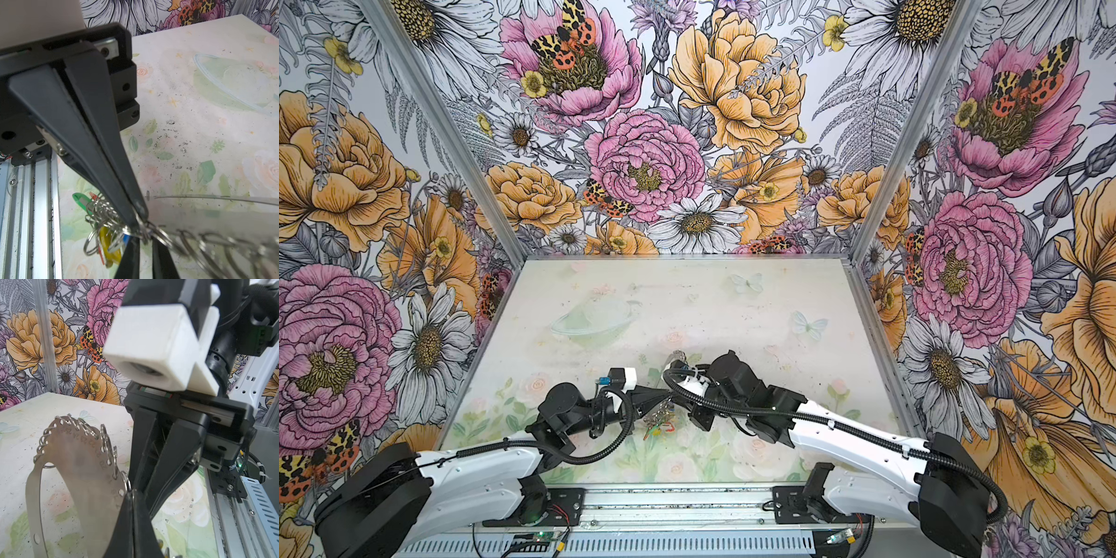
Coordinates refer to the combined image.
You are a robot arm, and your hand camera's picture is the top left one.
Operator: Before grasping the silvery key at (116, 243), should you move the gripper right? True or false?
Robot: false
